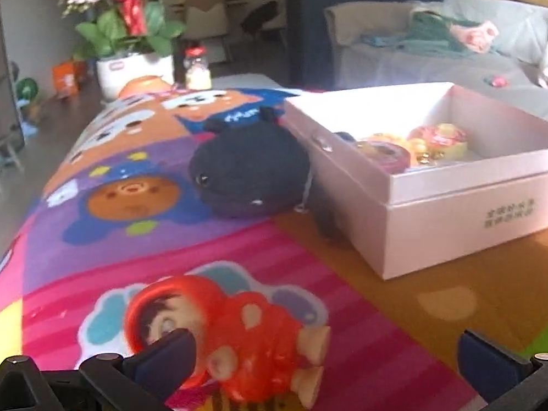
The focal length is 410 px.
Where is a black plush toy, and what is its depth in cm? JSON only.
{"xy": [254, 170], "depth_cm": 27.6}
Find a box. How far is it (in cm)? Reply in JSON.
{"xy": [422, 217], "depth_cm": 23.8}
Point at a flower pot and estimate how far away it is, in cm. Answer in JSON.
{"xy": [117, 70], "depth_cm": 106.2}
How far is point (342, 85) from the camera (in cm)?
201.2
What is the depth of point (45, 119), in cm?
269.5
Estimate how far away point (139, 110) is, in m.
0.524
